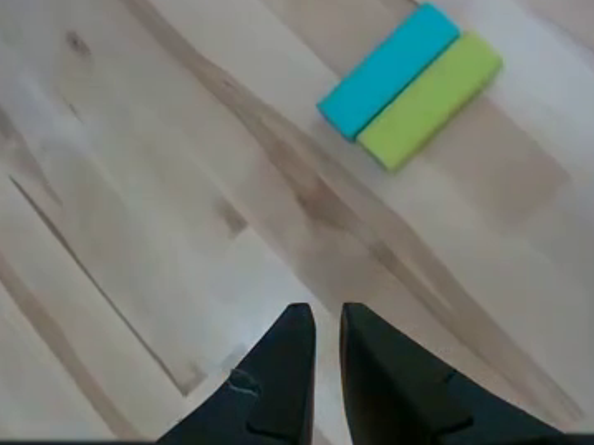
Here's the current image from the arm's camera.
To place a cup beside the yellow-green block at 465,66 on the side away from the cyan-blue block at 371,86, should it go left or right of the yellow-green block at 465,66 in the image?
right
If this picture were projected onto a translucent screen, which side would the yellow-green block at 465,66 be on for someone watching from behind it: right or left?
left
